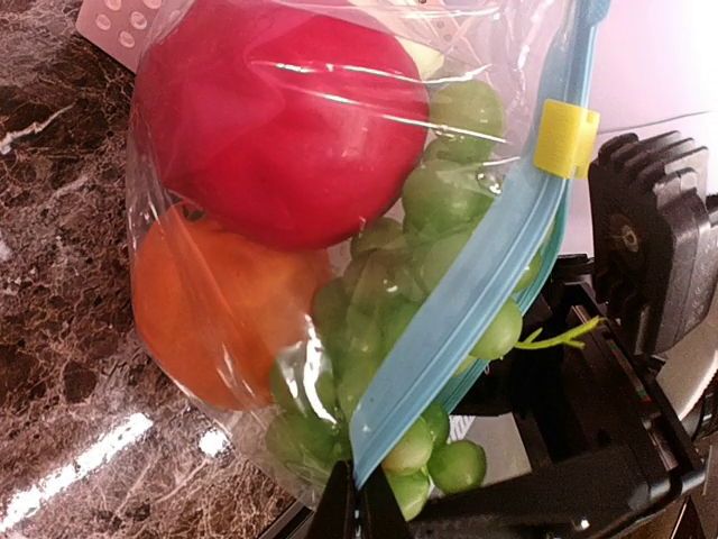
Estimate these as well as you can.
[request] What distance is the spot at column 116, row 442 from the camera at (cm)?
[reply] 13.4 cm
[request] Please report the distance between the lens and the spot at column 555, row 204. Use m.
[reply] 0.067 m
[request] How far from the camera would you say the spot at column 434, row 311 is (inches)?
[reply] 3.0 in
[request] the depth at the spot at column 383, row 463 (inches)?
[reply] 3.5 in
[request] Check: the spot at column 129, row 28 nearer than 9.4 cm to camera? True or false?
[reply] false
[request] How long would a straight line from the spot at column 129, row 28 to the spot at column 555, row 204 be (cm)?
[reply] 17.1 cm
